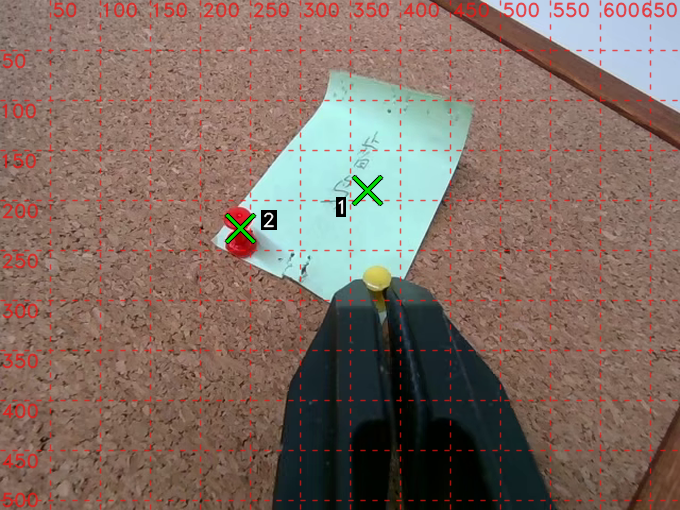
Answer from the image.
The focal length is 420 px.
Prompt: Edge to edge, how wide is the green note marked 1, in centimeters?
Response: Around 5.1 cm

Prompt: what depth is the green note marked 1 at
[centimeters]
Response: Around 12.8 cm

